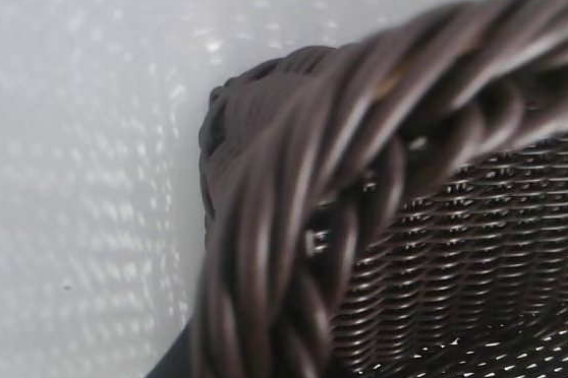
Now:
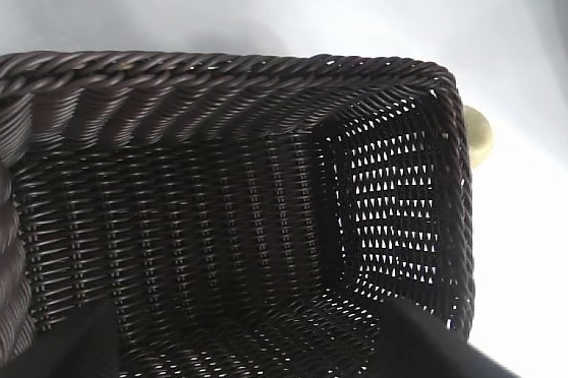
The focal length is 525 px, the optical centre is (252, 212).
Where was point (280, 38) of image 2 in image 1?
out of view
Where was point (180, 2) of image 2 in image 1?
out of view
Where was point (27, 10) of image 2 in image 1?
out of view
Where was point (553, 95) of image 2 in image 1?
out of view
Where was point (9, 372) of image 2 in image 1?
on the gripper
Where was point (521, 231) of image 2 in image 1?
out of view
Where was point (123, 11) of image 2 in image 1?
out of view
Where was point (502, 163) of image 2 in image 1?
out of view
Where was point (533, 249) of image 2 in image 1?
out of view
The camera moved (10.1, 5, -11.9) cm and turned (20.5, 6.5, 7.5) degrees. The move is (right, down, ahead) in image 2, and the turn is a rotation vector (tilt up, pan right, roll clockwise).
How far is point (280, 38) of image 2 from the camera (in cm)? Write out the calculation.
In image 1: out of view, so can't triangulate
Depth by eye ~ 38.0 cm
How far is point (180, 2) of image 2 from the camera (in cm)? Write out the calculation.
In image 1: out of view, so can't triangulate
Depth by eye ~ 34.0 cm
